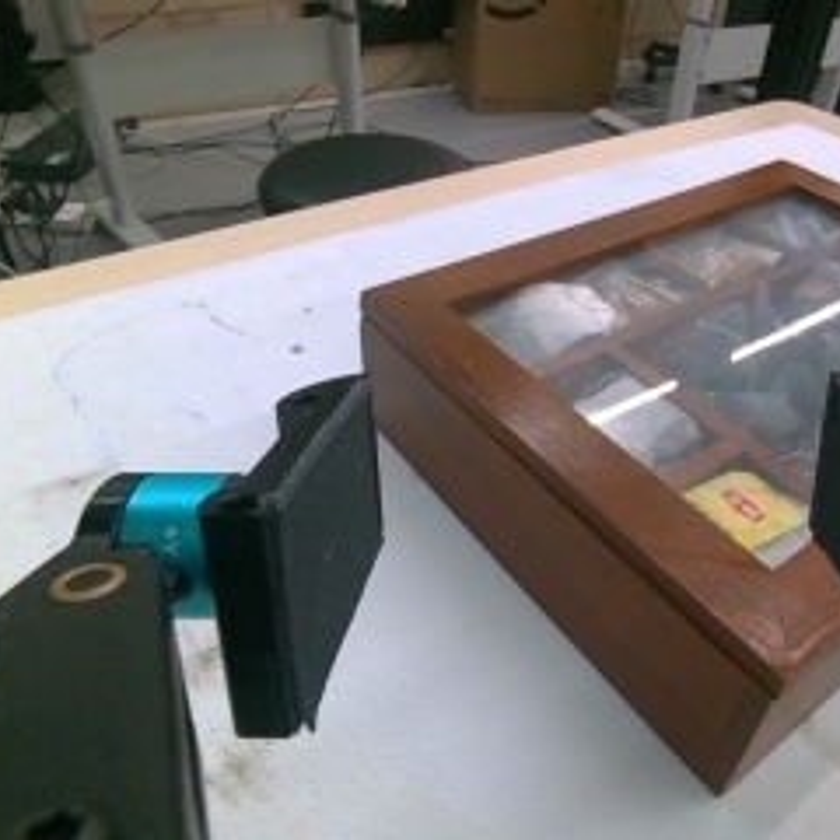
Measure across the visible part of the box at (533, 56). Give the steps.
True size ≈ 57.0 cm
Edge pixels: (453, 56), (617, 56)
Apparent size = 617 - 453 = 164 px
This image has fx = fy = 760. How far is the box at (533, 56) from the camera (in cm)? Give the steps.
Distance = focal length * true size / apparent size = 760 * 57.0 / 164 = 264.1 cm
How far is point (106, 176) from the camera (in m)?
1.579
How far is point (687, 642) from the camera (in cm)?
19.0
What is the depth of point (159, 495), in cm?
8.1
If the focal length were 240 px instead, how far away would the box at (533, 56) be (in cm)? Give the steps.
Distance = focal length * true size / apparent size = 240 * 57.0 / 164 = 83.4 cm
